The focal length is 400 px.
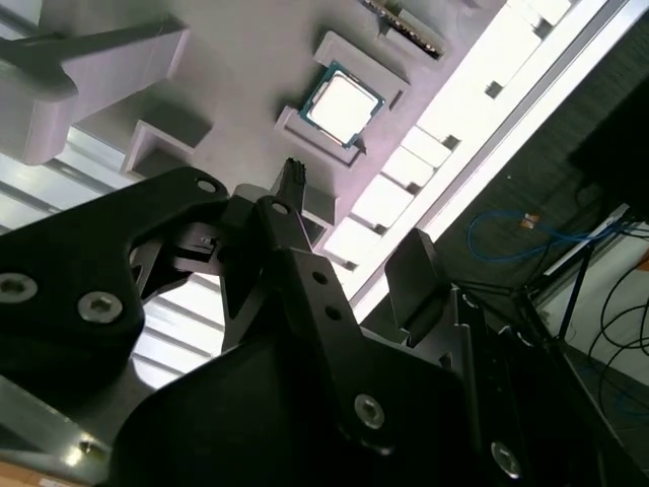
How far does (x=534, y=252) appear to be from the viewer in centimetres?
132.2

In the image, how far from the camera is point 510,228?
1280 mm

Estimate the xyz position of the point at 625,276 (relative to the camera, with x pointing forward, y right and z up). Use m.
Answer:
(1.198, 0.911, -0.109)

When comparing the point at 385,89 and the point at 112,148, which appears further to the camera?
the point at 112,148

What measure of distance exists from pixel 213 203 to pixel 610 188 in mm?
1285

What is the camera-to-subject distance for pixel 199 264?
4.36 inches

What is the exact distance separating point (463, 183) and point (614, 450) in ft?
0.711

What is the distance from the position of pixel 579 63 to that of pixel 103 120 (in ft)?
0.976

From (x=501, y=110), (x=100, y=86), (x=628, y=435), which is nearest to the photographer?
(x=100, y=86)

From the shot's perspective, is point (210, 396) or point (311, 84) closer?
point (210, 396)

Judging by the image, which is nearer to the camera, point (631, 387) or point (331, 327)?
point (331, 327)

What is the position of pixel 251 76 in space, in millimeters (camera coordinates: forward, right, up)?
(241, -43, 98)

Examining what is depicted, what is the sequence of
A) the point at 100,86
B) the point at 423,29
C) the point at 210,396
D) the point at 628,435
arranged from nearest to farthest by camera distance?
the point at 210,396
the point at 100,86
the point at 423,29
the point at 628,435

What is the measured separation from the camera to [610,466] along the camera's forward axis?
0.083 metres

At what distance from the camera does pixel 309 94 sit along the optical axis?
24.5 cm

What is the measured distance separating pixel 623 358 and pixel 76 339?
1774mm

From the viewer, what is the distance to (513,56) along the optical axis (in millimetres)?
238

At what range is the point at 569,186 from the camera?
119.2 centimetres

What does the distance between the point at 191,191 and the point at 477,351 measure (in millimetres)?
82

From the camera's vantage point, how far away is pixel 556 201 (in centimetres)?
122.1

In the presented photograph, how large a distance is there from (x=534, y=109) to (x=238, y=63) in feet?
0.612

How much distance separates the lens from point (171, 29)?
0.702 ft

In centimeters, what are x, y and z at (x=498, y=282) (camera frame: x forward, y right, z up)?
(139.4, 61.0, -14.7)
